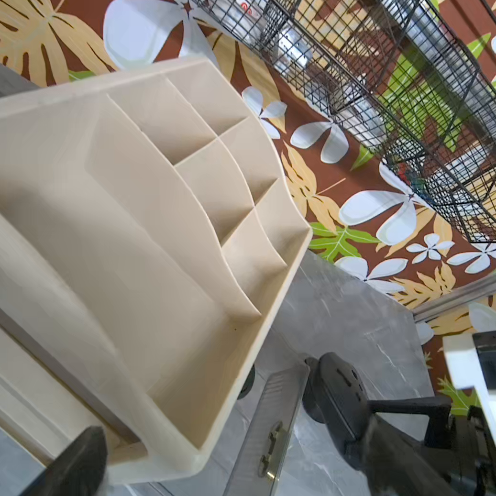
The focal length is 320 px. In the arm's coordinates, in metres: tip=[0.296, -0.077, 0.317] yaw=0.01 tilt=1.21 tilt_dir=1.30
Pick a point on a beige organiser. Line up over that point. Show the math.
Beige organiser: pixel (110, 232)
Where the gripper would land: (141, 471)
Error right in the picture ≈ -0.038 m
Error up in the picture ≈ 0.114 m
Picture right, in the arm's axes = (cos(yaw), sin(yaw)) = (cos(0.01), sin(0.01)) = (1.000, 0.010)
Picture up, in the arm's axes = (-sin(yaw), cos(yaw)) = (-0.010, 1.000)
Move = error right × picture right + error up × picture up = -0.038 × (1.000, 0.010) + 0.114 × (-0.010, 1.000) = (-0.039, 0.114) m
Target = tip + move = (0.296, -0.077) + (-0.039, 0.114) = (0.257, 0.037) m
Distance to move = √((-0.039)² + 0.114²) = 0.120 m
Already lined up (within 0.02 m)? 0.120 ≥ 0.02, so no
